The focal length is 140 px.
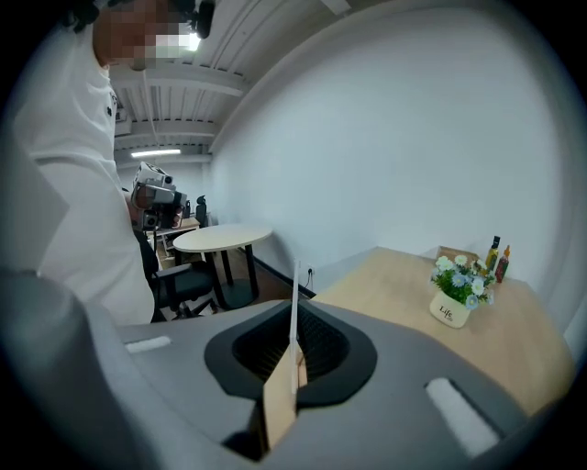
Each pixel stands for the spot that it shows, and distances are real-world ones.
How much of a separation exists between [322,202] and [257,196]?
1062mm

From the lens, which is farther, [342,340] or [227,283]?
[227,283]

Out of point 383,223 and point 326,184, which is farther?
point 326,184

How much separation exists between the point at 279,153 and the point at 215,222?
148.56 inches

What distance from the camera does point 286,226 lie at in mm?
1459

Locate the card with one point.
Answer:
(293,295)

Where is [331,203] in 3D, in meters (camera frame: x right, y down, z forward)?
(0.271, -0.227, 1.011)

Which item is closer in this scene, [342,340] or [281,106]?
[342,340]

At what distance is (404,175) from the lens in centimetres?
61.6

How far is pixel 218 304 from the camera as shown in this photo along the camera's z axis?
50.63 inches

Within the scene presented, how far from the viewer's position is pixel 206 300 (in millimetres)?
1204

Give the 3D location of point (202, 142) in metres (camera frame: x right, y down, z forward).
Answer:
(-3.089, -3.002, 3.575)

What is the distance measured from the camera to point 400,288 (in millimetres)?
408

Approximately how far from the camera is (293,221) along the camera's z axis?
1356 millimetres

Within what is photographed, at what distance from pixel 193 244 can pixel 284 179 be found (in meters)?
1.026

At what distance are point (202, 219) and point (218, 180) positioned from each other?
1251 mm

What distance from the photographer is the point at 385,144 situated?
25.19 inches

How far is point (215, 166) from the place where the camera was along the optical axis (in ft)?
10.666
